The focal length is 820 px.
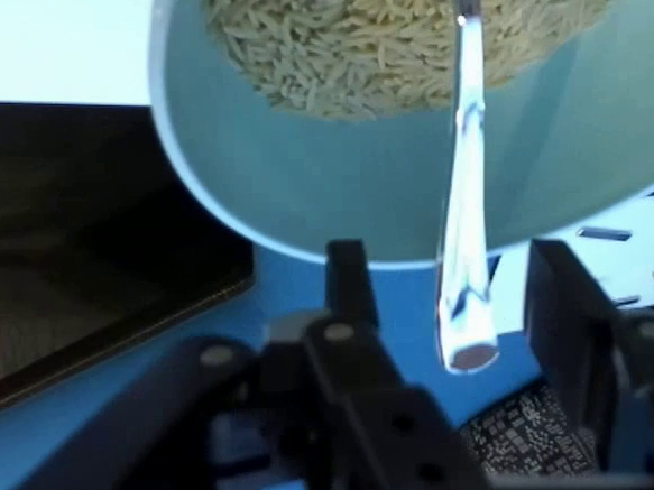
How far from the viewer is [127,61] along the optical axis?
23.4cm

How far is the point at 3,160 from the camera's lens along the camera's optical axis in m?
1.093

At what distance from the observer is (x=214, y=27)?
0.618 ft

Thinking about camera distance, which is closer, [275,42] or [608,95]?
[275,42]

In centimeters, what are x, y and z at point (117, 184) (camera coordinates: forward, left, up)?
(118.1, 30.5, 8.8)

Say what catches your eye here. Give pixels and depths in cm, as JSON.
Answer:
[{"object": "pale rice", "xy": [310, 0], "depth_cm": 19.4}, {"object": "bowl", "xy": [334, 186], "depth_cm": 22.3}, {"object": "shiny metal spoon", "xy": [469, 112], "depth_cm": 18.9}]

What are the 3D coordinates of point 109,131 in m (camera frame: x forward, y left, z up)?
(1.098, 0.295, 0.154)

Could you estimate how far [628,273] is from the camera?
2.497ft

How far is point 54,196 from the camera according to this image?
1169 mm

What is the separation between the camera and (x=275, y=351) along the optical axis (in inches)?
5.16

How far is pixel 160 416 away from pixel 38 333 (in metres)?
1.408

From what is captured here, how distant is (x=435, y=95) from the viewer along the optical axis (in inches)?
9.13

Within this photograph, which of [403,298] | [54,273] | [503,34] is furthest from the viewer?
[54,273]

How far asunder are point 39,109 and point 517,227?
0.936 m

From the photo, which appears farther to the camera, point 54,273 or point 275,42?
point 54,273

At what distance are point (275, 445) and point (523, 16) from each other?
5.58 inches

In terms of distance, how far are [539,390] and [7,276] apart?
823mm

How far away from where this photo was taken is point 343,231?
0.721ft
